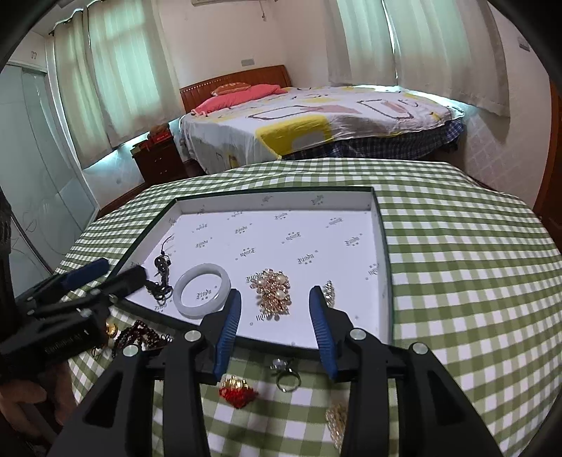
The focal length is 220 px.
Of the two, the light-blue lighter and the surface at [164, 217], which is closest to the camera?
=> I can't see the light-blue lighter here.
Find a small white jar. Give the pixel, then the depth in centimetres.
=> I can't answer that: there isn't a small white jar in the photo.
Can you see the dark corded pendant? (Y/N)
=> Y
Find the shallow white box tray and give the pixel.
=> [381, 246]
